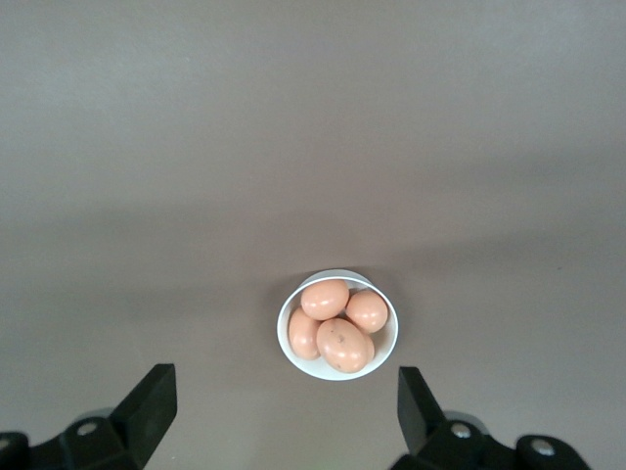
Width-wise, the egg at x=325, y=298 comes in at 5 cm.
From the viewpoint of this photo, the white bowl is 39 cm away.
